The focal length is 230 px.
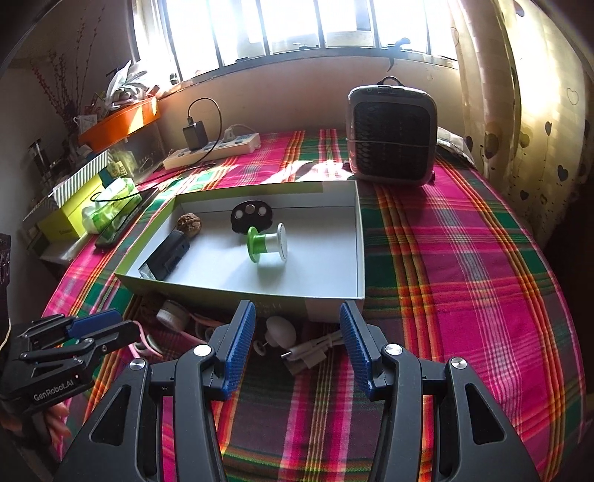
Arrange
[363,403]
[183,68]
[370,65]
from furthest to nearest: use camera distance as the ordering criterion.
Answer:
[183,68] > [370,65] > [363,403]

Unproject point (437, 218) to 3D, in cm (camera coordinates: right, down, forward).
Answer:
(16.4, -3.5, 22.6)

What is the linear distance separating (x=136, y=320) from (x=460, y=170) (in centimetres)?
50.3

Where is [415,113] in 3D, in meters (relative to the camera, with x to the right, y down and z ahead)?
(0.138, -0.155, 0.200)

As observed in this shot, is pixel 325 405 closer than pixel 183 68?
Yes

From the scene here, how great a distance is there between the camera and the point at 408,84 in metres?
0.405

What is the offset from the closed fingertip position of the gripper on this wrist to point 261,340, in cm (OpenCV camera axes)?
(-2.6, 3.2, 3.0)

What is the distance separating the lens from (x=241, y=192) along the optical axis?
264mm

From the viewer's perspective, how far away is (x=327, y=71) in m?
0.430

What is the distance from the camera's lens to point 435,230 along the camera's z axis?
213 mm

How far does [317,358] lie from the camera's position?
0.458ft

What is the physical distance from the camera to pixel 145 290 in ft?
0.608

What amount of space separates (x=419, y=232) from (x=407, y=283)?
70 millimetres

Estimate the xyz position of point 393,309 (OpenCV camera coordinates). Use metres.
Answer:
(0.076, 0.047, 0.162)

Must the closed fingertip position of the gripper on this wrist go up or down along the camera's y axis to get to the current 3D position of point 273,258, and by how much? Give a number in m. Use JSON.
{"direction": "up", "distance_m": 0.028}

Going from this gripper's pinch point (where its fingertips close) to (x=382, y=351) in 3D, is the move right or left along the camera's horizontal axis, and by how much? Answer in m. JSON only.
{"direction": "right", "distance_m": 0.032}

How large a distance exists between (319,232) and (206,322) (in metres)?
0.138

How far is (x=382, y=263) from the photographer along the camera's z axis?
7.63 inches

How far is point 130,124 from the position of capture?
0.418 m

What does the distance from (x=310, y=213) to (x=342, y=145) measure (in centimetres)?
24.4

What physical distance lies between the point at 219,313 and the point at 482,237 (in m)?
0.282

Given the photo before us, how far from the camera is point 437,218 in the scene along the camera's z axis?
22.7 cm

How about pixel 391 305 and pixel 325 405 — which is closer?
pixel 325 405

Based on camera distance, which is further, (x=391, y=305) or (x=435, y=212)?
(x=435, y=212)

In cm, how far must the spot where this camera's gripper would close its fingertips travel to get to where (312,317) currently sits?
3.1

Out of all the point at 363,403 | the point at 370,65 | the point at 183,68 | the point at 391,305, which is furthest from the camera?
the point at 183,68

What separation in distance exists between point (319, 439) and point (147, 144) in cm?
76.1
